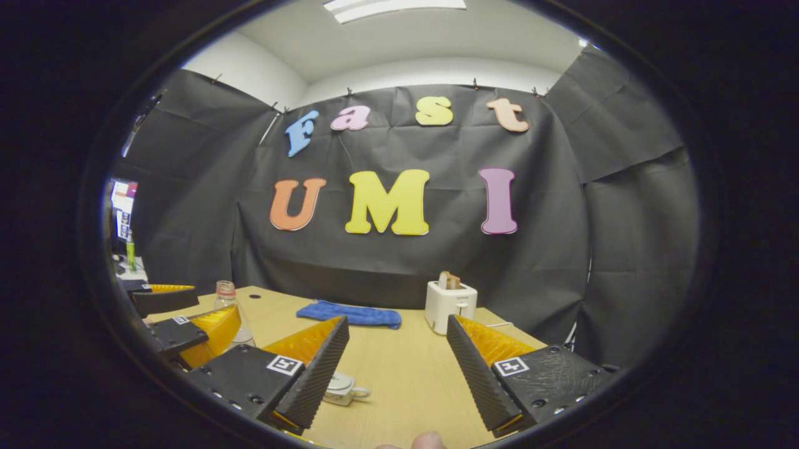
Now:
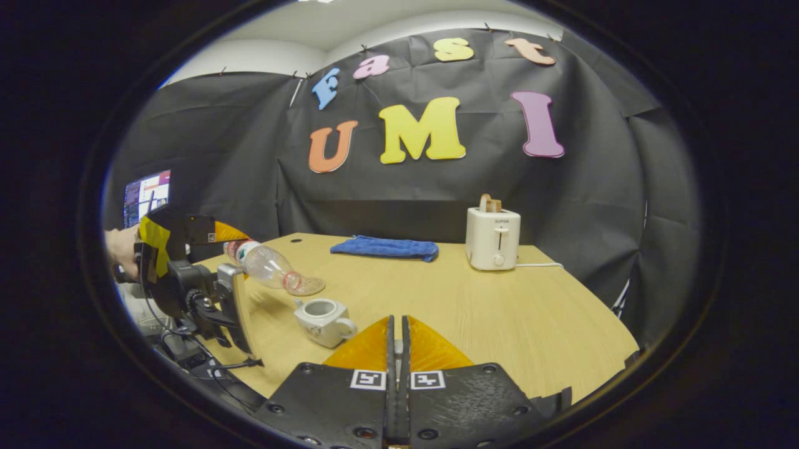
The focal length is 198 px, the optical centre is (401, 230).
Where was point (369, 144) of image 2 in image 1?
[335, 208]
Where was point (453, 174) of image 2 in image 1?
[415, 250]
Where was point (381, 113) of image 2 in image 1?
[351, 178]
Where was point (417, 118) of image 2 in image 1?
[386, 190]
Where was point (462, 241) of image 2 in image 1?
[421, 307]
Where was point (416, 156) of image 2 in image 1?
[381, 229]
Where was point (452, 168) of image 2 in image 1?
[415, 244]
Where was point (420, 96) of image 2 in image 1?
[392, 164]
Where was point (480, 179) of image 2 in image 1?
[440, 255]
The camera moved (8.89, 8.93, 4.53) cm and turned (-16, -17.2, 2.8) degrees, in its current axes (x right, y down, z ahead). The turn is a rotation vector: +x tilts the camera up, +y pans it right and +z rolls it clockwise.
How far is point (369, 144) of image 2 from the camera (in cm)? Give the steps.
Same point in image 1: (335, 208)
Lens distortion: too large to triangulate
Depth ≈ 79.0 cm
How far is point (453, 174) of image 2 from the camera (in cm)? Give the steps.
Same point in image 1: (415, 250)
Lens distortion: too large to triangulate
Depth ≈ 65.8 cm
